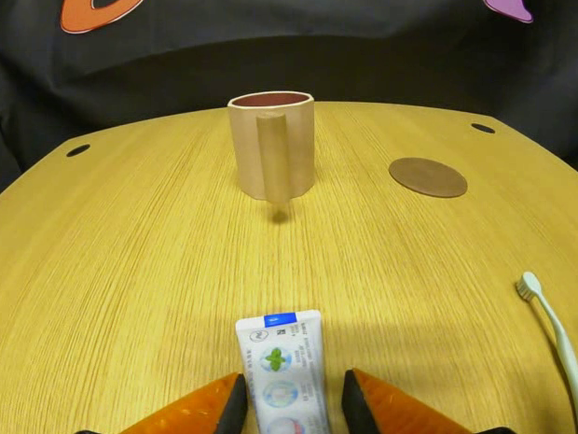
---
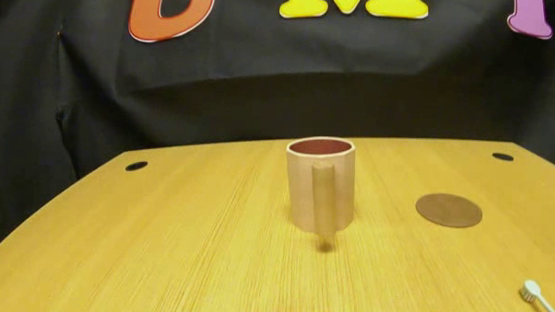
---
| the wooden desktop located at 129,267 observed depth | 10.2 inches. |
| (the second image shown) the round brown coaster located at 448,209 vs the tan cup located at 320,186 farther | The round brown coaster. |
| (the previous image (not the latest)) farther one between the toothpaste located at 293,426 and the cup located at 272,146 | The cup. |
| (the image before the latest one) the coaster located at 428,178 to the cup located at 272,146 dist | 7.2 inches. |
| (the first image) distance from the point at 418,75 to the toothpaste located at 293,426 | 27.3 inches. |
